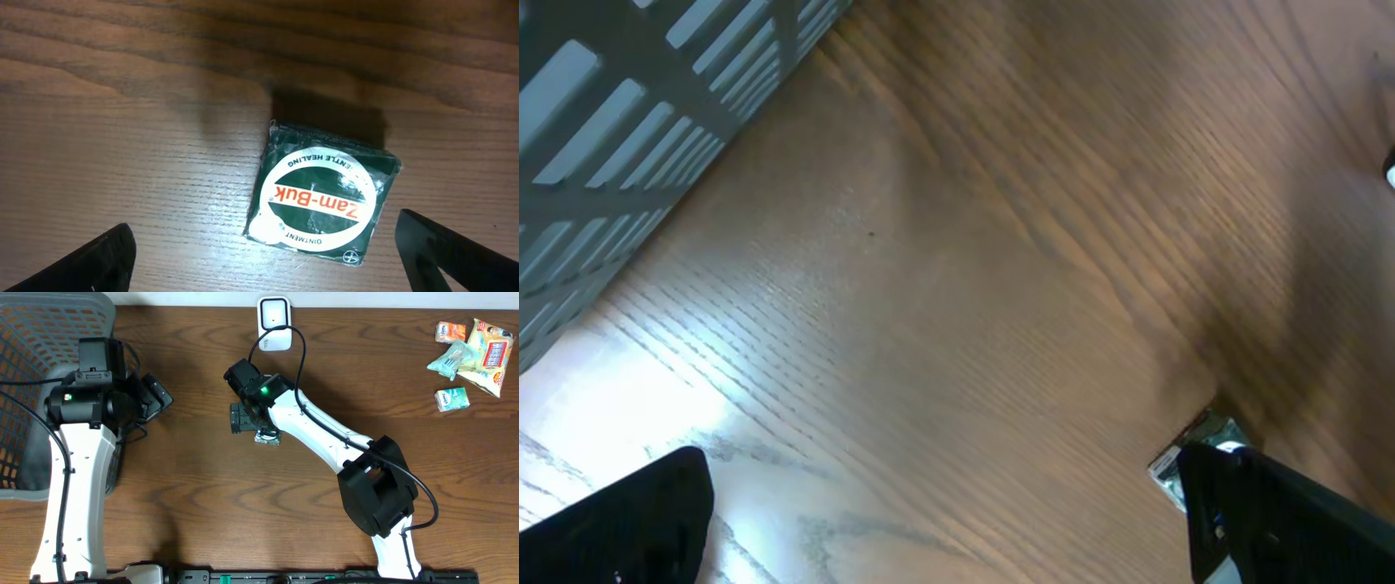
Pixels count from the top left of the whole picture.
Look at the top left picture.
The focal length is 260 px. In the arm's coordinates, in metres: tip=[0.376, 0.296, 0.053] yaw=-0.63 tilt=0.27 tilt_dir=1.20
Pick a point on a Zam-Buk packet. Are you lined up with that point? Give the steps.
Zam-Buk packet: at (325, 199)
Spot straight below the gripper: (261, 205)
Gap right in the picture ≈ 0.029 m
Gap up in the picture ≈ 0.004 m
Picture right, in the arm's axes = (cos(yaw), sin(yaw)) = (cos(-0.63), sin(-0.63)) = (0.808, -0.589)
Picture up, in the arm's axes = (-sin(yaw), cos(yaw)) = (0.589, 0.808)
Move = gap right × picture right + gap up × picture up = 0.029 × (0.808, -0.589) + 0.004 × (0.589, 0.808) = (0.026, -0.014) m
Target = tip + move = (0.376, 0.296) + (0.026, -0.014) = (0.402, 0.282) m
Distance to move = √(0.026² + (-0.014)²) = 0.030 m
Lined up (within 0.02 m)? 0.030 ≥ 0.02, so no
